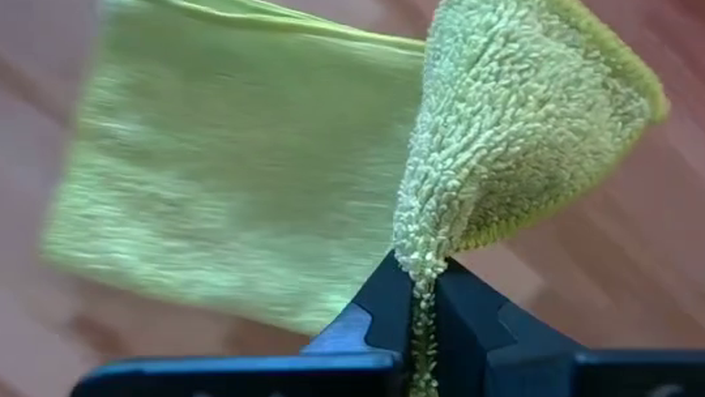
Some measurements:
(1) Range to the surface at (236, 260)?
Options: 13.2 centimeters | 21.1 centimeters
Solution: 21.1 centimeters
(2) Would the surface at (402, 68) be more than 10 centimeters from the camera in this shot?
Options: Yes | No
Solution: Yes
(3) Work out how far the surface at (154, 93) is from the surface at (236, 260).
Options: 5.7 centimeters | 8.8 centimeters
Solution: 8.8 centimeters
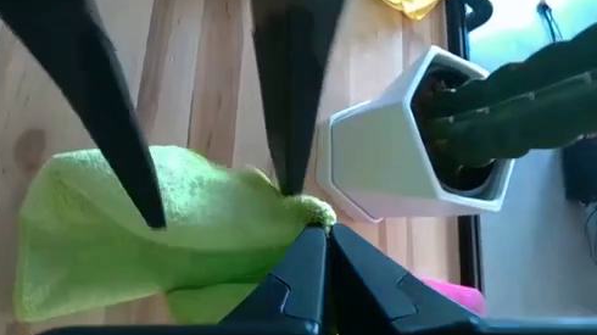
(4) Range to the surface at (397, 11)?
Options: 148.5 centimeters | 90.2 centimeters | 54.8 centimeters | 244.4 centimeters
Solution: 54.8 centimeters
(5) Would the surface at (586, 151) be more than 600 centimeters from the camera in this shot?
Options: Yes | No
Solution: No
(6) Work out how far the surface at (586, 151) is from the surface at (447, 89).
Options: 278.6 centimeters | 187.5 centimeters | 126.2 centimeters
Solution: 278.6 centimeters
